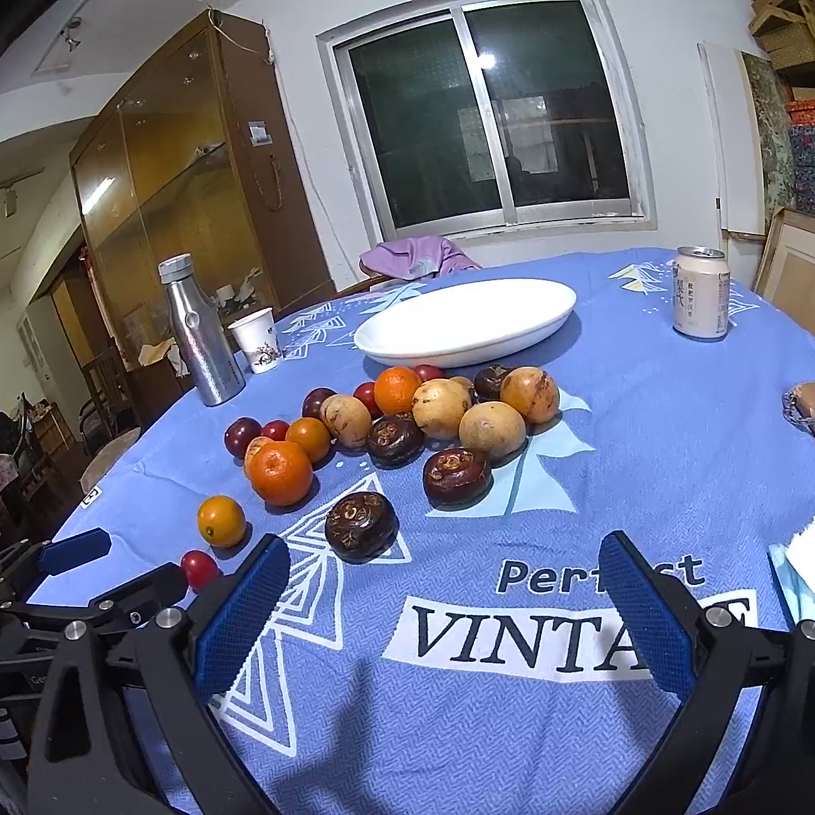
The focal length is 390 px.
What gripper opening do I need for the dark brown fruit? 1.7in.
How long would a straight line from the drink can @ (701, 292) to the white oval plate @ (464, 324) be? 11.3in.
the depth at the drink can? 11.9in.
Which one is farther, camera-wise: the dark brown fruit or the white oval plate? The white oval plate.
